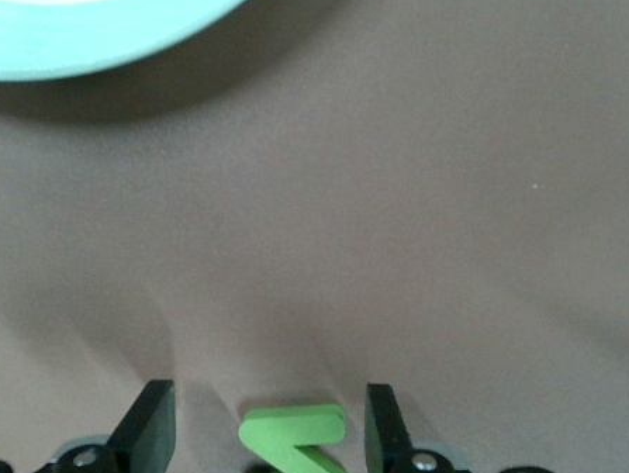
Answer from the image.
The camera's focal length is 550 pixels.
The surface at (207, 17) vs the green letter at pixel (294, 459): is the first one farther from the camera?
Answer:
No
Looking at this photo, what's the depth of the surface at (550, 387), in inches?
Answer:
I'd say 6.7 in.
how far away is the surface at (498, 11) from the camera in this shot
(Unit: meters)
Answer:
Maybe 0.162 m.
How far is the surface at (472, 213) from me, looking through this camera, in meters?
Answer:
About 0.166 m.
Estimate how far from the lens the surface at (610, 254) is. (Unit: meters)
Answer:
Its depth is about 0.166 m.
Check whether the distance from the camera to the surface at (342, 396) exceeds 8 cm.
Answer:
Yes
